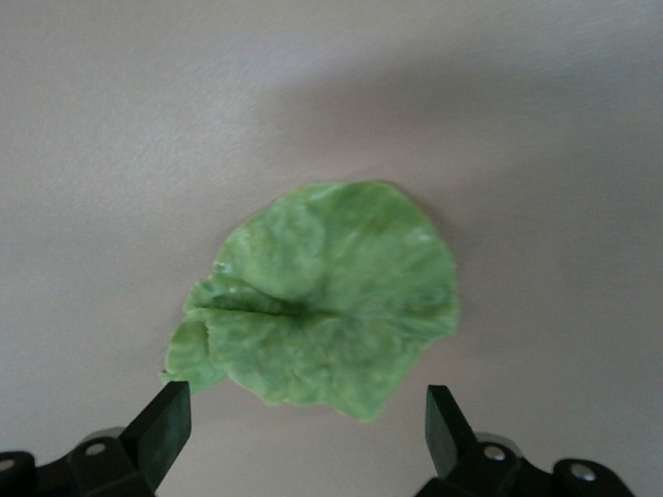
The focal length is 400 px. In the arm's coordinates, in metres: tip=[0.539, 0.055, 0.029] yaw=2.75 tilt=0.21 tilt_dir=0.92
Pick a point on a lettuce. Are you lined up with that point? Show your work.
Lettuce: pixel (322, 311)
Going straight down, the gripper lands at: (315, 372)
Gap right in the image ~ 0.004 m
Gap up in the image ~ 0.028 m
Image right, in the arm's axes = (cos(yaw), sin(yaw)) = (cos(2.75), sin(2.75)) = (-0.924, 0.382)
Image up, in the arm's axes = (-sin(yaw), cos(yaw)) = (-0.382, -0.924)
Move = gap right * image right + gap up * image up = 0.004 * (-0.924, 0.382) + 0.028 * (-0.382, -0.924) = (-0.014, -0.024) m
New position = tip + move = (0.539, 0.055) + (-0.014, -0.024) = (0.525, 0.031) m
Distance to move = sqrt((-0.014)**2 + (-0.024)**2) = 0.028 m
Lined up (within 0.02 m)? 0.028 >= 0.02, so no
